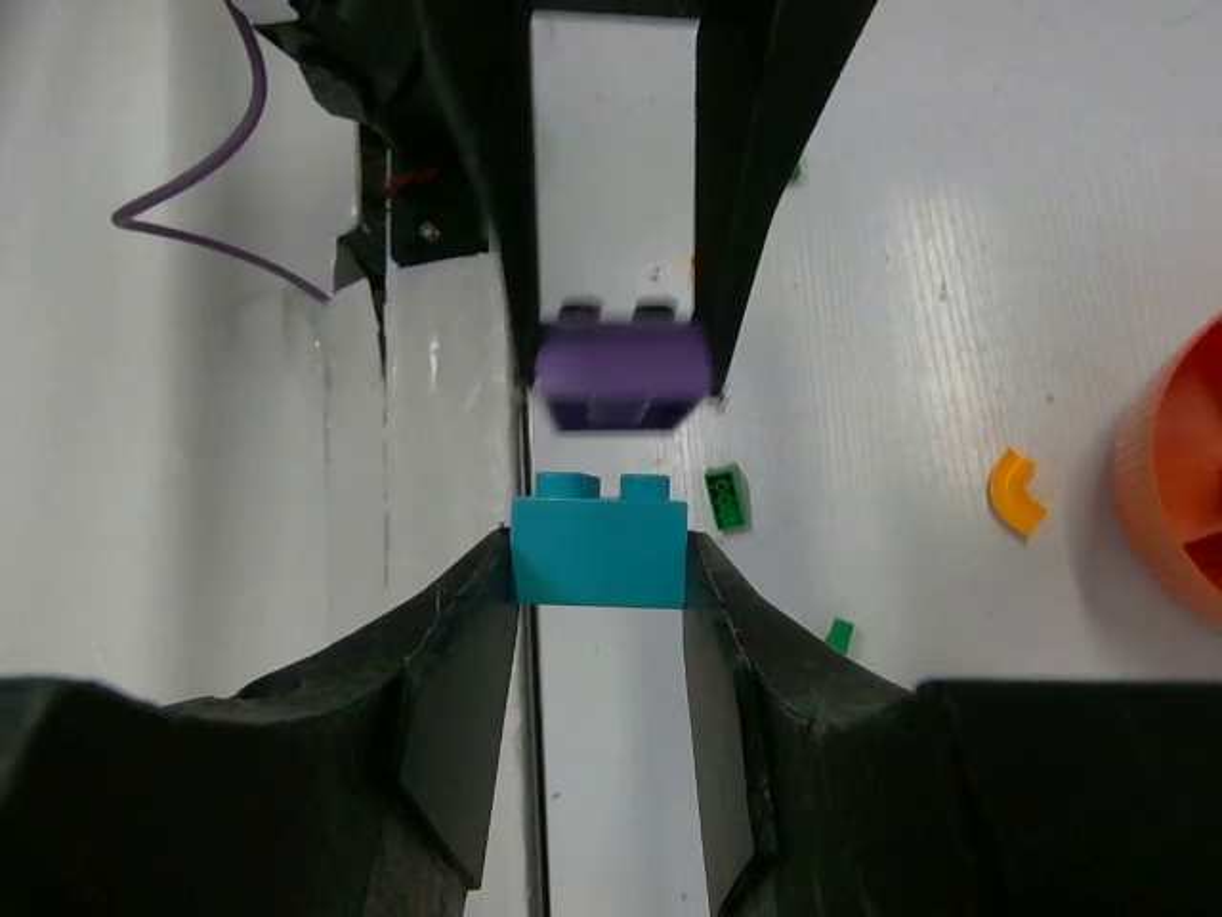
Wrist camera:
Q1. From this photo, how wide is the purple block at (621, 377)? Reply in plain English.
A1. About 2.2 cm.

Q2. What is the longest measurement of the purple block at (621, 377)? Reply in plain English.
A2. Best guess, 3.2 cm.

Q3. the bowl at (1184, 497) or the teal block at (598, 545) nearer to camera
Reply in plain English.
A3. the teal block

